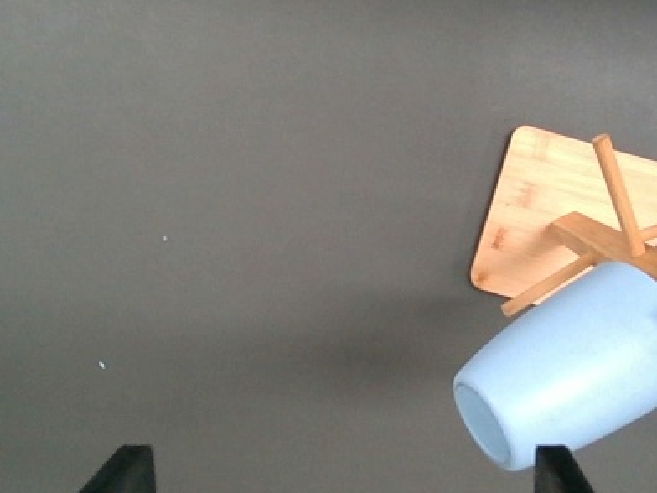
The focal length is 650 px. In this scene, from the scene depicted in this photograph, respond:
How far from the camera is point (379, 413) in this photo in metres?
0.659

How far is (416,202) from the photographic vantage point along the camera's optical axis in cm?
62.7

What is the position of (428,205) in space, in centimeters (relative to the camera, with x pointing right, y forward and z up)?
(9.7, 62.6, 4.0)

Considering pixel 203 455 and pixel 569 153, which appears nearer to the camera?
pixel 569 153

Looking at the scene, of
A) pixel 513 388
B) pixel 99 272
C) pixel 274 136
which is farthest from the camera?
pixel 99 272

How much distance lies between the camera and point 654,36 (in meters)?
0.579

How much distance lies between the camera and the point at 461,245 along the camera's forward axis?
0.627 meters

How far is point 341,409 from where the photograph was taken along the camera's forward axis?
66.4 cm

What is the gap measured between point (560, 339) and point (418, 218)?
335mm

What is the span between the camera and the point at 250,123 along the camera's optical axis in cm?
63.7

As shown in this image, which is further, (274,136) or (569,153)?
(274,136)

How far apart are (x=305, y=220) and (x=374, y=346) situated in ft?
0.470

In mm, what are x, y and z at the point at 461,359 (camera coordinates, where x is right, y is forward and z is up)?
(133, 642, -113)

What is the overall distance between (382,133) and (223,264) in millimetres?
205

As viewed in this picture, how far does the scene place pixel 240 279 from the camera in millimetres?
660

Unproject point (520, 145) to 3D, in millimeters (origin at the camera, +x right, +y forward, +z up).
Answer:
(181, 599, 96)

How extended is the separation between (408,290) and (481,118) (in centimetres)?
18.2

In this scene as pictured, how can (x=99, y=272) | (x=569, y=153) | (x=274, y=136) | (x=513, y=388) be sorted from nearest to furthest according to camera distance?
(x=513, y=388) → (x=569, y=153) → (x=274, y=136) → (x=99, y=272)

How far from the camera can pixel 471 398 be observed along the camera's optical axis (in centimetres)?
31.1

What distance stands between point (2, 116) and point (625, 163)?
2.008ft

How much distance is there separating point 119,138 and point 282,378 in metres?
0.289

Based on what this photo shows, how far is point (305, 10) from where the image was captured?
2.023 ft
